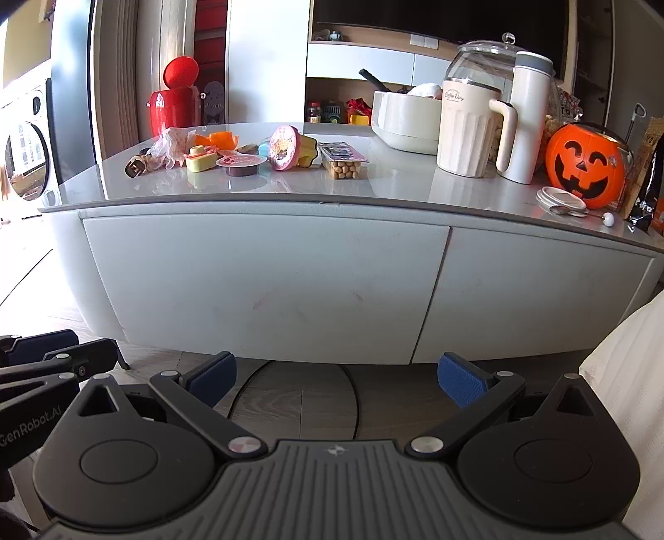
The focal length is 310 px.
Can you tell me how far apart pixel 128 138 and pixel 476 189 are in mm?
1703

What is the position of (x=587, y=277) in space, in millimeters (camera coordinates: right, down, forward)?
(388, -4, 361)

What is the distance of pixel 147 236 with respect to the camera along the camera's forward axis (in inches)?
12.52

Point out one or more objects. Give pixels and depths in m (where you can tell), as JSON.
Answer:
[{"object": "washing machine", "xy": [25, 146]}, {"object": "cream jug", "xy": [469, 129], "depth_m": 0.364}]

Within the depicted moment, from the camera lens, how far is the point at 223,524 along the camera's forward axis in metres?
0.033

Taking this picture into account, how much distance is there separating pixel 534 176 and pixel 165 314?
0.696m

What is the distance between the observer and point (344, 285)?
1.199 feet

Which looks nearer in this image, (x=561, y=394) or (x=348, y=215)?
(x=561, y=394)

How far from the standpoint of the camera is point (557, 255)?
0.339 meters

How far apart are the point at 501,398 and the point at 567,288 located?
1.411 ft

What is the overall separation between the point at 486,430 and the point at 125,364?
29.09 inches

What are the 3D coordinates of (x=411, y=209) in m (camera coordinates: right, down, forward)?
(0.078, -0.073, 0.310)

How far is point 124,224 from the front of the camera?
0.306 meters

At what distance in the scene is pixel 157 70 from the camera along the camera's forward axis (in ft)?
3.758

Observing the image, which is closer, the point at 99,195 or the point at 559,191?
the point at 99,195

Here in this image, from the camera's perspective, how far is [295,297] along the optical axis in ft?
1.226

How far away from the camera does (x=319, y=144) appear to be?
0.394m

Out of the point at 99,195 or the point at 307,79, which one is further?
the point at 307,79
